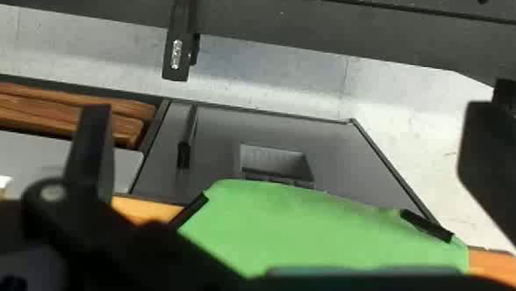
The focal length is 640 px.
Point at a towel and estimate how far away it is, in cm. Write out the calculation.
Pixel: (314, 230)
Edges: (181, 221), (467, 249)
Size in pixels = √((467 − 181)² + (249 − 221)²) = 287 px
Physical size ≈ 26.1 cm
Distance from the camera = focal length × physical size / size in pixels = 640 × 26.1 / 287 = 58.2 cm
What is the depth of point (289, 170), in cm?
86.2
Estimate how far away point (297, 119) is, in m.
1.089
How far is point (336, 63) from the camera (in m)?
1.143
